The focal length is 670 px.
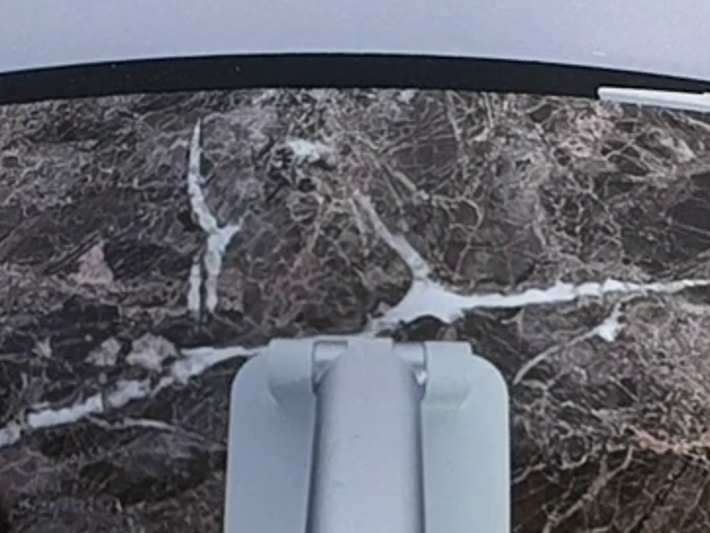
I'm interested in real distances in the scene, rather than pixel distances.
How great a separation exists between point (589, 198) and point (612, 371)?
0.063 meters

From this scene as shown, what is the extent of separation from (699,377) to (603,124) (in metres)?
0.101

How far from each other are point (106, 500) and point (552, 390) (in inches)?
5.20

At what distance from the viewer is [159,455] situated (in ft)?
0.577

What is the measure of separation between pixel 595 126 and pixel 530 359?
0.327 ft

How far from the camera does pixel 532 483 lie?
0.588 ft

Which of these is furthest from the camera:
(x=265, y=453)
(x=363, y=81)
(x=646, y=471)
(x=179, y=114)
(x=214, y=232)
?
(x=363, y=81)

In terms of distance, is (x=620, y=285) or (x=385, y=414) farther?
(x=620, y=285)

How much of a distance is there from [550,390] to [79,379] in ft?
0.457

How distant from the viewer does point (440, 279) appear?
206 mm

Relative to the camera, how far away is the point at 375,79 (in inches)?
10.01

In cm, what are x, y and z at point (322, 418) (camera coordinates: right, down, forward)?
(-0.6, 3.0, 13.1)

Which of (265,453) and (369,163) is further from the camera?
(369,163)

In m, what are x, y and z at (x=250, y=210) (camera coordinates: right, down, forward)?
(-0.033, -0.018, 0.213)

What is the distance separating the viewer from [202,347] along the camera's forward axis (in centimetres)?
19.1

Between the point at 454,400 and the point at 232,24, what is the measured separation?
6.91 inches

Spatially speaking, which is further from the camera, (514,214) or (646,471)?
(514,214)

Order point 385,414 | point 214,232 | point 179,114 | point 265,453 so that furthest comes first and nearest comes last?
point 179,114, point 214,232, point 265,453, point 385,414

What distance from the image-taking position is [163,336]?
0.192 metres

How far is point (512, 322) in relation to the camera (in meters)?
0.201

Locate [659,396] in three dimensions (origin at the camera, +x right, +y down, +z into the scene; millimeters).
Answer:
(95, 40, 193)

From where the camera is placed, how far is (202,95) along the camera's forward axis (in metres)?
0.234

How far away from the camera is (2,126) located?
0.225m
